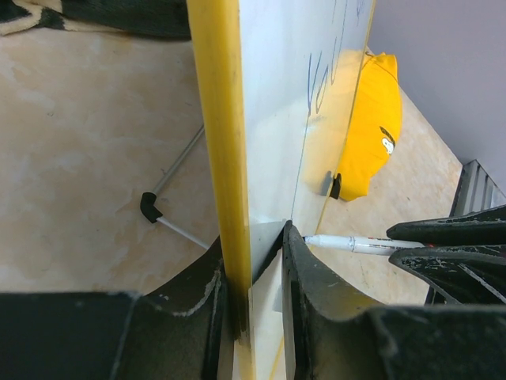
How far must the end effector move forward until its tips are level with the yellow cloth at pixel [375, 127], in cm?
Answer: 29.3 cm ahead.
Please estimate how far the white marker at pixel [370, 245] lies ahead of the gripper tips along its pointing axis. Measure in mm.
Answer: Roughly 23 mm.
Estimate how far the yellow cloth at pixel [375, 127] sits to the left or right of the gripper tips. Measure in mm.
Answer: About 162 mm to the right.
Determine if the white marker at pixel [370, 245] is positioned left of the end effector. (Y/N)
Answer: N
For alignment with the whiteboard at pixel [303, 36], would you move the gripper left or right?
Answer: Easy: right.
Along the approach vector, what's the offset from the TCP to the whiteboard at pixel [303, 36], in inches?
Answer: Approximately 1.0 in.
